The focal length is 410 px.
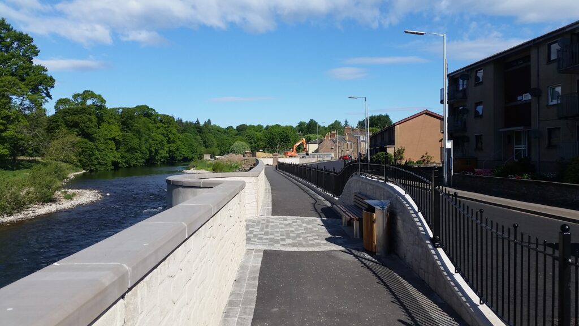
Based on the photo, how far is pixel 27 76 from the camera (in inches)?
2143

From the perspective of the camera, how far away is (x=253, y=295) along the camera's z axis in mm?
6320

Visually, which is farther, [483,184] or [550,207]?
[483,184]

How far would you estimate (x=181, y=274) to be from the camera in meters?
3.35

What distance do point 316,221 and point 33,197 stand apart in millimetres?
25652

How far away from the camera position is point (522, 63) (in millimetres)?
29219

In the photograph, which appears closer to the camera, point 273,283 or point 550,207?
point 273,283

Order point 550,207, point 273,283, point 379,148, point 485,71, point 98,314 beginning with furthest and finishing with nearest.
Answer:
1. point 379,148
2. point 485,71
3. point 550,207
4. point 273,283
5. point 98,314

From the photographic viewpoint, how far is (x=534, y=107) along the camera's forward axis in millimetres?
26453

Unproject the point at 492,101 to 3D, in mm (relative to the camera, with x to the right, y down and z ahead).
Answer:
(15608, -4754, 31250)

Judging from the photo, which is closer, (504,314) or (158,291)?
(158,291)

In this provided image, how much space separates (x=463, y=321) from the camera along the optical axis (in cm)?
538

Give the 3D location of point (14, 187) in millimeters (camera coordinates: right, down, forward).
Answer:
(-19168, 1675, 28359)

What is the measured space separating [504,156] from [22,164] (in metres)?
56.4

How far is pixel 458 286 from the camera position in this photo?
18.7ft

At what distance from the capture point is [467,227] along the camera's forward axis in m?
5.89

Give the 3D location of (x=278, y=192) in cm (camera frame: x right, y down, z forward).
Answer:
(-59, 160, 2195)

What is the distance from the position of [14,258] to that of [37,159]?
1944 inches

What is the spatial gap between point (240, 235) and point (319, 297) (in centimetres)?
212

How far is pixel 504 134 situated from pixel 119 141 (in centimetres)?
6960

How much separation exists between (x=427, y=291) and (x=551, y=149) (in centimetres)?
2315

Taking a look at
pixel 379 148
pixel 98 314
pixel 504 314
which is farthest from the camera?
pixel 379 148

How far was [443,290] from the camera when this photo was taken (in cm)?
616
